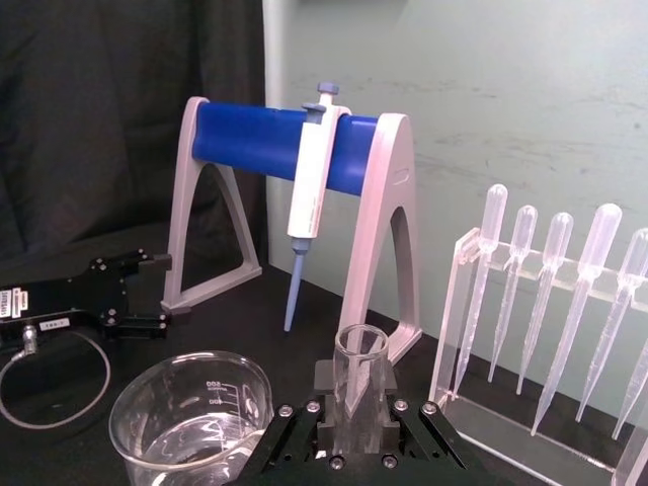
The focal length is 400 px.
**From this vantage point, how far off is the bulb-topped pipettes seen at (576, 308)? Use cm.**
It's roughly 28.5 cm from the lens.

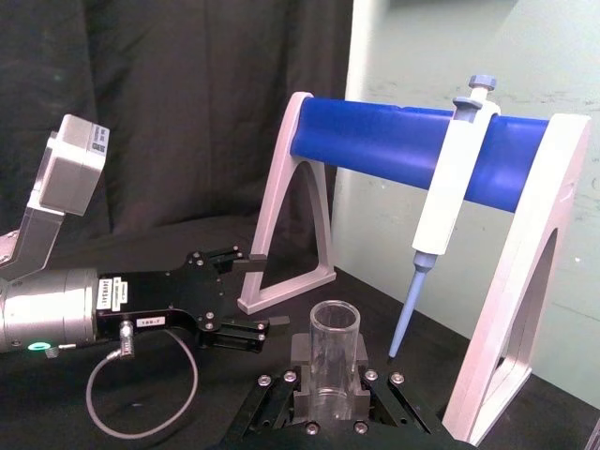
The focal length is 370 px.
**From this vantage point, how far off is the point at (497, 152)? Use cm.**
It's roughly 28.0 cm from the lens.

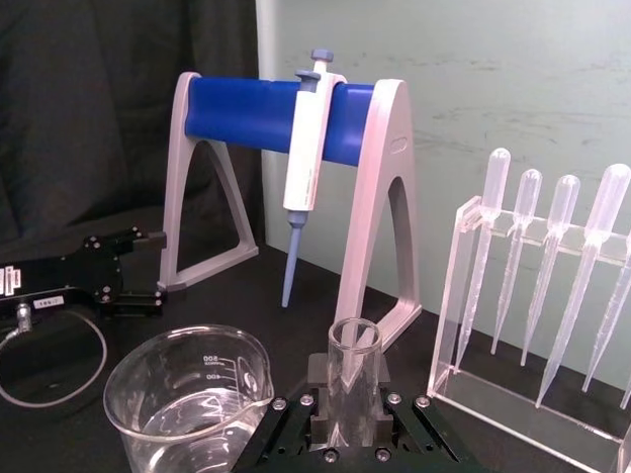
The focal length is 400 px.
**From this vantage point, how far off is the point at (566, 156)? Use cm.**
It's roughly 60.4 cm from the lens.

